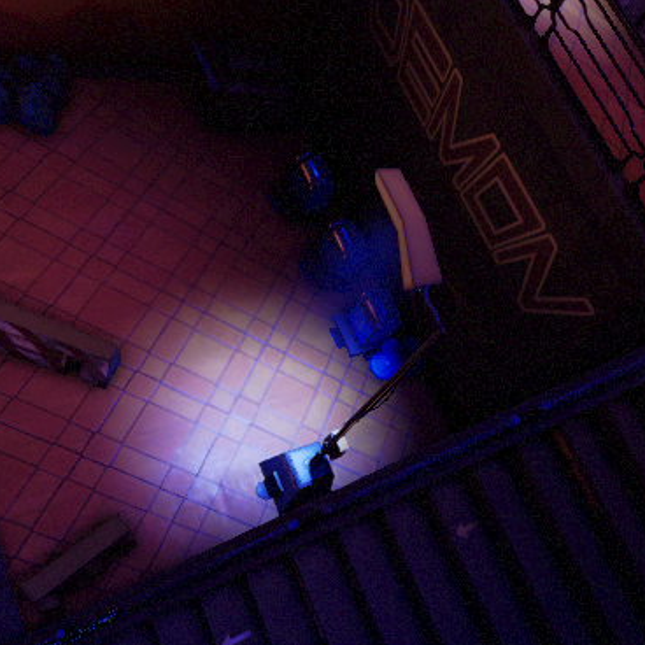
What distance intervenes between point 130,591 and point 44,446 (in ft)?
10.4

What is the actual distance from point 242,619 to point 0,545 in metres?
3.83

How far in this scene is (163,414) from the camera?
10528 mm

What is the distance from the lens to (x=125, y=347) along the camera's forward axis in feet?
36.0

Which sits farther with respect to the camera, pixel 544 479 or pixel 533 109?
pixel 533 109

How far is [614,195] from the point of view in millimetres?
8227

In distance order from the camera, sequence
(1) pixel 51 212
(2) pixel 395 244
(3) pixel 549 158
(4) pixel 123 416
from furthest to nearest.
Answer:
(2) pixel 395 244 → (1) pixel 51 212 → (4) pixel 123 416 → (3) pixel 549 158

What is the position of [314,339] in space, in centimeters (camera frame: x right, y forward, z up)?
(-8, 1237, -44)

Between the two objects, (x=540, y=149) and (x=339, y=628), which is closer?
(x=339, y=628)

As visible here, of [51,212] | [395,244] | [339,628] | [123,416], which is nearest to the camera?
[339,628]

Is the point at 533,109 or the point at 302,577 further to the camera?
the point at 533,109

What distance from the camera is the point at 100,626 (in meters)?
7.53

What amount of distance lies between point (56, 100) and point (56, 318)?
480 cm

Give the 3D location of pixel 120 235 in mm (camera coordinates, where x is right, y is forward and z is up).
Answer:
(-3825, 12191, 1566)

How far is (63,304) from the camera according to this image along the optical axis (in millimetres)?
11075

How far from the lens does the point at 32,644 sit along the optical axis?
6456 millimetres

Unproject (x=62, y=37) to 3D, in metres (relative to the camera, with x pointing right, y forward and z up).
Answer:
(-5.15, 13.61, 5.68)

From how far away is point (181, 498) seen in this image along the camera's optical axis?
983 centimetres

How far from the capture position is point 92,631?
757cm

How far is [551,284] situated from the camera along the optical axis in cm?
954

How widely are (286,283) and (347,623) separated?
754 centimetres

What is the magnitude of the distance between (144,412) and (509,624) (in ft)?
23.2

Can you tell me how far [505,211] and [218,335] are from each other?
6032 mm
